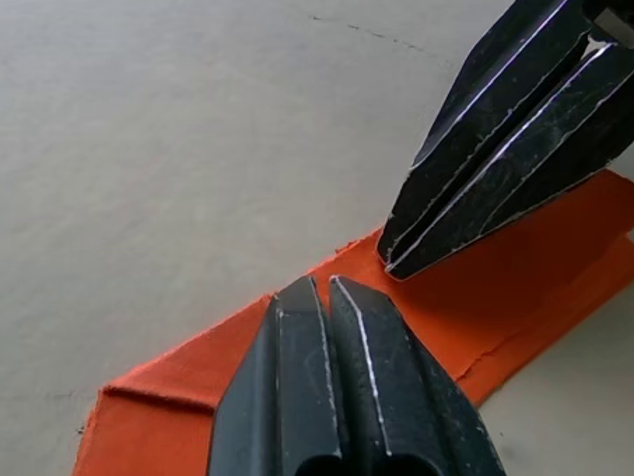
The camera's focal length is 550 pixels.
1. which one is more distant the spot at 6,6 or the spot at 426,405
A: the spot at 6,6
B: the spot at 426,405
A
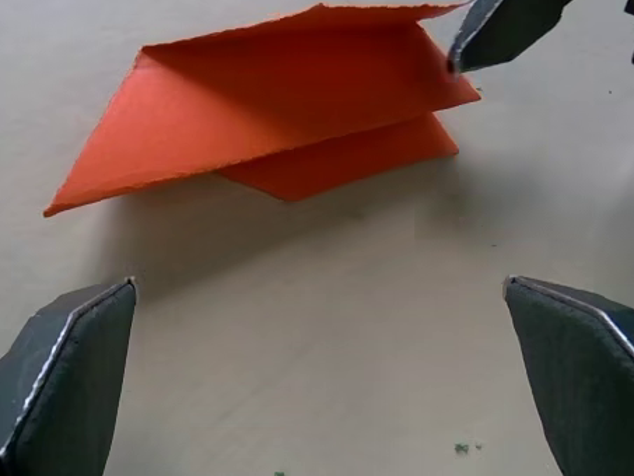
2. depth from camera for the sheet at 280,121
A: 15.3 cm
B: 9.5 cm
A
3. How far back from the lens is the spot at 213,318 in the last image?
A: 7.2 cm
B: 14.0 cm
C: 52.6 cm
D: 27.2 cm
B
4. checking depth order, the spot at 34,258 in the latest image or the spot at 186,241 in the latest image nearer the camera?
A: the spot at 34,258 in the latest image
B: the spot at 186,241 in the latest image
A
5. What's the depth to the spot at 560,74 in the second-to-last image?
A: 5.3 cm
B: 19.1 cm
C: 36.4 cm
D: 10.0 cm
D
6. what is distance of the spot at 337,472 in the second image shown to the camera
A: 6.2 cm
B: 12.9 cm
B
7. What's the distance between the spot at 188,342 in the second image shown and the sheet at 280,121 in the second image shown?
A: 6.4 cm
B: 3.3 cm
A
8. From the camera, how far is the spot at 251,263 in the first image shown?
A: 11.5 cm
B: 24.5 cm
A
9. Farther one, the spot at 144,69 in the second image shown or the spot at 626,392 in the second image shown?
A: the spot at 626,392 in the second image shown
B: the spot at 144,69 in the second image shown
B
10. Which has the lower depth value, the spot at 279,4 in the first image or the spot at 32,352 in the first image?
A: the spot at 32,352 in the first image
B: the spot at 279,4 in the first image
A
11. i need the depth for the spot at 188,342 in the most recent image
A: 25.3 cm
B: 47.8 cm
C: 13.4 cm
C
